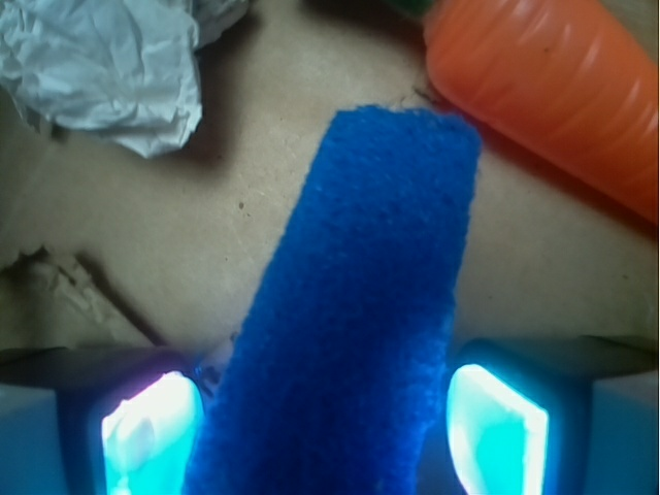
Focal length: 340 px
Compute the depth of the point at (175, 245) in camera coordinates. In m, please. Digits only. 0.074
Depth reading at the point at (485, 254)? In m, please. Digits only. 0.071
For this image, determine the depth of the point at (638, 333). In m, please. Digits only. 0.069
How far is the point at (517, 306) from where the picture was taken? In m, please. Digits only. 0.070
Depth estimate for the point at (572, 257), please. In m, please. Digits only. 0.070
